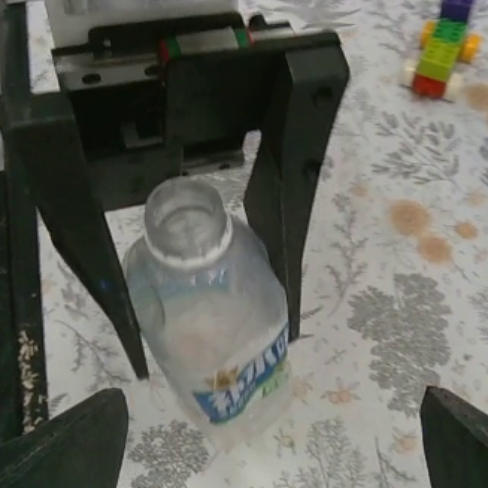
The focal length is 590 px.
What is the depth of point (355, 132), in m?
0.590
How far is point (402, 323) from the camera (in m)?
0.499
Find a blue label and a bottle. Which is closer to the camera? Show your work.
Blue label: at (235, 387), depth ≈ 24.8 cm
Bottle: at (208, 296), depth ≈ 21.9 cm
Comparison: 21.9 < 24.8
Closer to the camera: bottle
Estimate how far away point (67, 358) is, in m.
0.477
